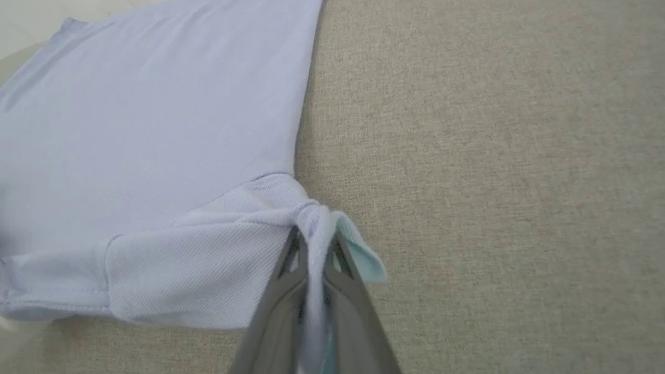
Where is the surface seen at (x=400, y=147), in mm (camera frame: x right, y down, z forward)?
(41, -24, 186)

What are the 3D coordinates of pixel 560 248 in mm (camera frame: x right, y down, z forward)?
(108, 29, 147)

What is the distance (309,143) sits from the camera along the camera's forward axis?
0.644ft

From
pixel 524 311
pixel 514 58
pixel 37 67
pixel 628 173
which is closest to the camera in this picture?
pixel 524 311

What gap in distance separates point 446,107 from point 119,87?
0.284m

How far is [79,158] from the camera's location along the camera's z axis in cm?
23.0

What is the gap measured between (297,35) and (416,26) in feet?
0.311

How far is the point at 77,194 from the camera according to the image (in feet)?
0.683

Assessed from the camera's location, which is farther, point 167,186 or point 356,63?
point 356,63

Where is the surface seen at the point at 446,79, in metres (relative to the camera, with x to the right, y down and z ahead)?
(0.076, -0.071, 0.207)

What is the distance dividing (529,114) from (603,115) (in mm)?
39

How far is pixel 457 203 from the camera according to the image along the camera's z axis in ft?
0.539

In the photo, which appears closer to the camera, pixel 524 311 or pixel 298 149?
pixel 524 311

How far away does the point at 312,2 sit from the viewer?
280 millimetres

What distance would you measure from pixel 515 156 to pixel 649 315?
91mm

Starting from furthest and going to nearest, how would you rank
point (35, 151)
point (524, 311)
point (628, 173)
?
point (35, 151) > point (628, 173) > point (524, 311)

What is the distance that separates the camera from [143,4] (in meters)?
0.543

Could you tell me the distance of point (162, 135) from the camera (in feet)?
0.733

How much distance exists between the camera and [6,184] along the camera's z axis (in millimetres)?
230

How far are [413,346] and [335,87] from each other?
167mm

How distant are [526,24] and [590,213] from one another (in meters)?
0.150

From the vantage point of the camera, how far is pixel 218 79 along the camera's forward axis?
0.245 meters

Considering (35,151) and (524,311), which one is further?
(35,151)
